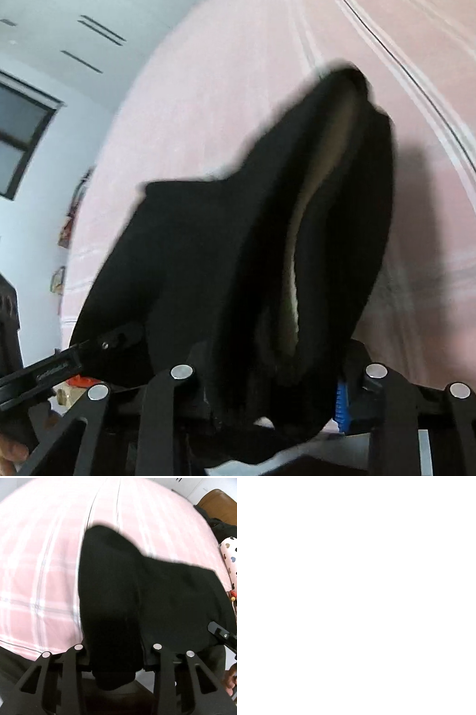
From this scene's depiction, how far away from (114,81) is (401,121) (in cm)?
286.4

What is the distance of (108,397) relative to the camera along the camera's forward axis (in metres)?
0.068

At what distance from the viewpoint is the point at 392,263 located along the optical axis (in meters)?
0.169

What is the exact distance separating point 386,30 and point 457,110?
0.156 meters

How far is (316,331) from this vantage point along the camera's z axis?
0.085 meters

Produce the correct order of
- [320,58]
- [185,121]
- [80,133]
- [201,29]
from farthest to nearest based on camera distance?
[80,133] → [201,29] → [185,121] → [320,58]

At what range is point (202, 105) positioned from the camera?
45.6 cm

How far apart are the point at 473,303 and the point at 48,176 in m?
2.703

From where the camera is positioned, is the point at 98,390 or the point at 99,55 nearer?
the point at 98,390

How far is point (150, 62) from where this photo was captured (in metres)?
1.110

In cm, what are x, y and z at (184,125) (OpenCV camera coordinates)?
(-10.0, -20.2, 47.8)

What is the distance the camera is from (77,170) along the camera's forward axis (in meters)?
2.269

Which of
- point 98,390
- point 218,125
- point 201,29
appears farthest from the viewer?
point 201,29

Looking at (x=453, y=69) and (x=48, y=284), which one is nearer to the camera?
(x=453, y=69)

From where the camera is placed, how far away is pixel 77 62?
1992 mm

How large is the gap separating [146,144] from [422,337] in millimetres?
625

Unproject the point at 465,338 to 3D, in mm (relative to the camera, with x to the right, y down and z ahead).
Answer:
(129, 59, 118)

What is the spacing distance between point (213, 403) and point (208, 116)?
0.426 metres

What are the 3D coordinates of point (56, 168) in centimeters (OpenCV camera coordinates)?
(-163.9, -60.8, 211.2)

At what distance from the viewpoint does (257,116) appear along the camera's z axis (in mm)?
329

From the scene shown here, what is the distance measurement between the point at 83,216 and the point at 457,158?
0.966 meters

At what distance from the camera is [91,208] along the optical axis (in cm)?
79.5

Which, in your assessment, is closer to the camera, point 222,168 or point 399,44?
point 399,44
